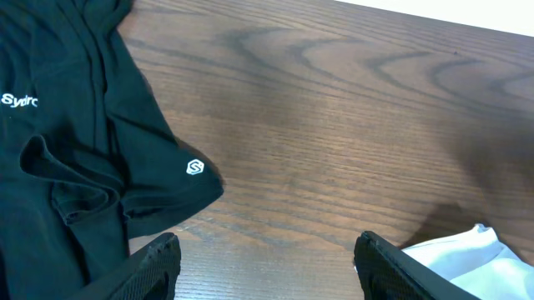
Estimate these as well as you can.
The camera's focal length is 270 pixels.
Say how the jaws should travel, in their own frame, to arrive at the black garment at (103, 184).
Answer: 157 mm to the left; 69 mm down; 143 mm forward.
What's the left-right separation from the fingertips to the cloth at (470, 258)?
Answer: 234 mm to the right.
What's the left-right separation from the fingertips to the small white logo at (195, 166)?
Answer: 79 mm to the left.
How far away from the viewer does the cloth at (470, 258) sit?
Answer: 312 mm.
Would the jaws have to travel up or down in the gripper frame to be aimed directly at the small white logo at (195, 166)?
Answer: Down.
